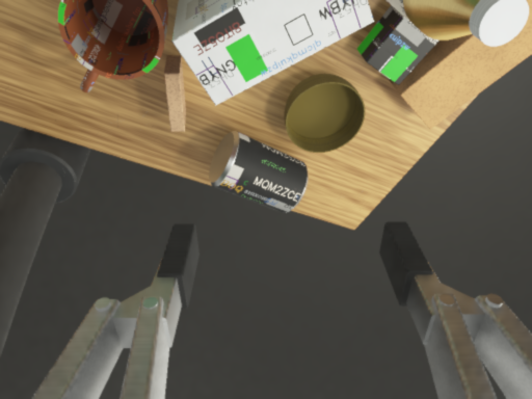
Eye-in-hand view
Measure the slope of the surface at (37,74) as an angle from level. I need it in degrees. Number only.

0

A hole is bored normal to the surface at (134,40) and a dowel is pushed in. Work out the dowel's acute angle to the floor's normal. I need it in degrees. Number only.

84

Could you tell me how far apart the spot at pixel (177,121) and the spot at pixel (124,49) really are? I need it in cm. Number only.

8.8

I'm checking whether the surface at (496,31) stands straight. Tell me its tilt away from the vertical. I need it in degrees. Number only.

90

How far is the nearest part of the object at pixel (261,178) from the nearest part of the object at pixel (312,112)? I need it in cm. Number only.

1.8

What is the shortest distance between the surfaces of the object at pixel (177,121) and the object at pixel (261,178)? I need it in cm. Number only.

5.6

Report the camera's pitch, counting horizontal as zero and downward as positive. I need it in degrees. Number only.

47

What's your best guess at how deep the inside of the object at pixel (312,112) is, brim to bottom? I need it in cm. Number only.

2.7

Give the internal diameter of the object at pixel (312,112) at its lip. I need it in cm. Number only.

9.3

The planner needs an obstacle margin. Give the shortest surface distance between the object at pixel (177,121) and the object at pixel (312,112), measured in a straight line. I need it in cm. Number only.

11.7

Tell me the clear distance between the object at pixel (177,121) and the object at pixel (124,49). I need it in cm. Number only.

2.3

